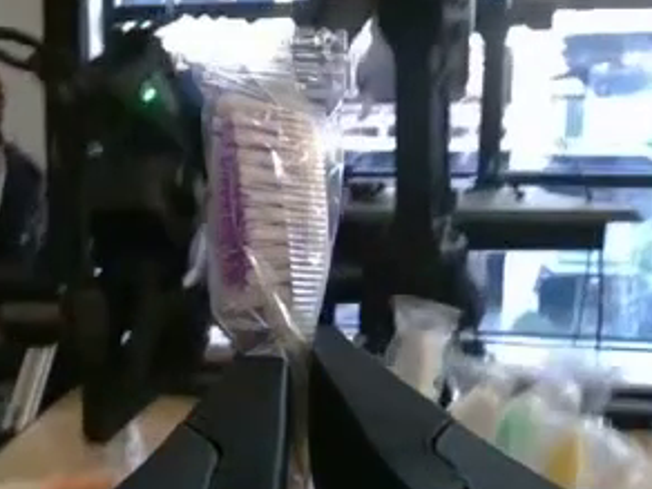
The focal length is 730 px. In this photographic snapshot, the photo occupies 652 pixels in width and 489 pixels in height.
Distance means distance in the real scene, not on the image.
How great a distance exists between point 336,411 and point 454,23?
0.608 m

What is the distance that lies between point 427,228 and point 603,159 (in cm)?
297.4

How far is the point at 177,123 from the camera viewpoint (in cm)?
39.6

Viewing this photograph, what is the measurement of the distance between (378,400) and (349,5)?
0.519m

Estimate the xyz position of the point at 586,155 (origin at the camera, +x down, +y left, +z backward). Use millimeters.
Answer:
(-401, -1144, -3391)

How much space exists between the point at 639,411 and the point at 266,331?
0.665 m

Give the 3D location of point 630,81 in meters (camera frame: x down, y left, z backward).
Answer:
(-0.717, -1.319, -3.341)

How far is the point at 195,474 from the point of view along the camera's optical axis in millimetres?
63

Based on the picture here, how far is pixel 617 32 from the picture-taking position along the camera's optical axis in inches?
130.49

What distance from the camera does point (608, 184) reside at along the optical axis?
3.381 meters

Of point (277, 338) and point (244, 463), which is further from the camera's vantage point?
point (277, 338)

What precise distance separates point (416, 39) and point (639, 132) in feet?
9.952

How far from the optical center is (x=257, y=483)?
0.205 ft

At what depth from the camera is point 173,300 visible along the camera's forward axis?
1.228ft

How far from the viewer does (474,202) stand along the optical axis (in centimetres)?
114.6

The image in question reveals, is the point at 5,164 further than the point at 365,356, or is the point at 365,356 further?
the point at 5,164

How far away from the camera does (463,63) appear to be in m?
0.664

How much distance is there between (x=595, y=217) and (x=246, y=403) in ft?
3.569

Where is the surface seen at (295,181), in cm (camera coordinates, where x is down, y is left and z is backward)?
(-0.9, 0.5, -10.7)

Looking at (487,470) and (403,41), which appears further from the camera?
(403,41)

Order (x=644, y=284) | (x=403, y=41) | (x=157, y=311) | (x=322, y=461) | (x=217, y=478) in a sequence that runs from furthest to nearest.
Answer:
(x=644, y=284) → (x=403, y=41) → (x=157, y=311) → (x=322, y=461) → (x=217, y=478)

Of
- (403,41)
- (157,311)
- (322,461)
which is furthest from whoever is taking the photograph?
(403,41)

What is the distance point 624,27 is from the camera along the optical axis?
3.302 meters
